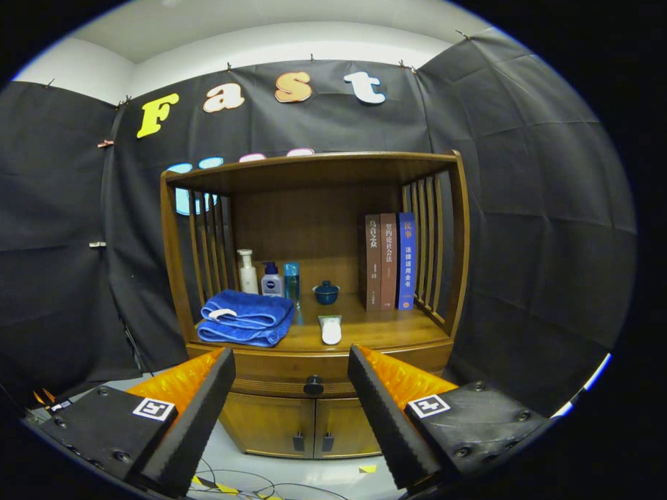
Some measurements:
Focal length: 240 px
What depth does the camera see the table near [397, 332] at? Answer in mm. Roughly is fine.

466 mm

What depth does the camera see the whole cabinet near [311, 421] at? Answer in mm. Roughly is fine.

410 mm

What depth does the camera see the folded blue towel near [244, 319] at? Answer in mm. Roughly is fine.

435 mm

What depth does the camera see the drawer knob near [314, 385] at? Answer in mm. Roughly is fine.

379 mm

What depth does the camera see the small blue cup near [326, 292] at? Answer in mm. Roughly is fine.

632 mm

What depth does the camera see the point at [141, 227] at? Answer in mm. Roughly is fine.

954 mm

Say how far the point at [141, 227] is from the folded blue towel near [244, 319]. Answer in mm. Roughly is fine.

1012 mm

